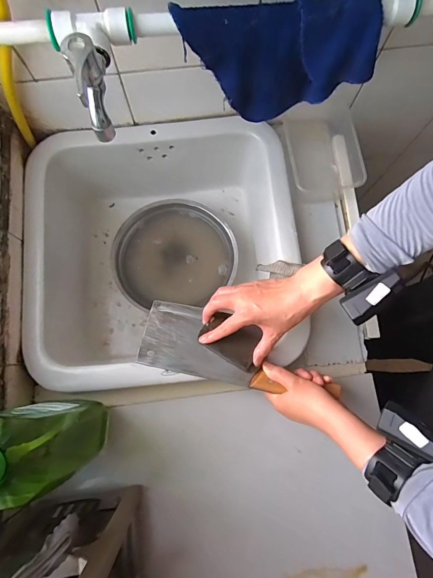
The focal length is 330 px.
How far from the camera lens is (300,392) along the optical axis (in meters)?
0.44

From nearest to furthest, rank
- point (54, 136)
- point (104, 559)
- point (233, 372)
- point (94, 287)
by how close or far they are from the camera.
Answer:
point (104, 559), point (233, 372), point (54, 136), point (94, 287)

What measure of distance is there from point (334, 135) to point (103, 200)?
1.612 feet

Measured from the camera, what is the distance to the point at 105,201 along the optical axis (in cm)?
72.9

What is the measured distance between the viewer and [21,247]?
0.54m

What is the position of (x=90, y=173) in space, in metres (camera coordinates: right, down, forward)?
(-0.243, -0.223, 0.641)

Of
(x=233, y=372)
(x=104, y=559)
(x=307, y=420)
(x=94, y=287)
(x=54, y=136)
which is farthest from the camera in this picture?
(x=94, y=287)

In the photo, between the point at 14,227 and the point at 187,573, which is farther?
the point at 14,227

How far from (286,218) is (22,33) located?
408mm

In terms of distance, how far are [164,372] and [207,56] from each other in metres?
0.42

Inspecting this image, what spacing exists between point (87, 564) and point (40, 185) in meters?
0.56

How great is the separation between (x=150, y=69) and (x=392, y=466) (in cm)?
59.7

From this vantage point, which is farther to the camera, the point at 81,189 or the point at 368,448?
the point at 81,189

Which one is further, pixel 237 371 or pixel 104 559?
pixel 237 371

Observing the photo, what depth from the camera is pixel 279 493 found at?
0.50m

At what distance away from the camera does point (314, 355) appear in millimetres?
558

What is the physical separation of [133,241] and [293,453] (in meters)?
0.48

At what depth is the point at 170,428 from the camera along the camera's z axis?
52.5 cm

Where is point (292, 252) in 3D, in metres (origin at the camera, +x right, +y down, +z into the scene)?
(0.124, -0.060, 0.544)

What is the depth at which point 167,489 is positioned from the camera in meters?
0.50

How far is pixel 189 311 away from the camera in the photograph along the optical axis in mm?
532

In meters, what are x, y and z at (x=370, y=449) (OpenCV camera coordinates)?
(0.172, 0.178, 0.369)

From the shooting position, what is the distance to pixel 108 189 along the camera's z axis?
27.62 inches
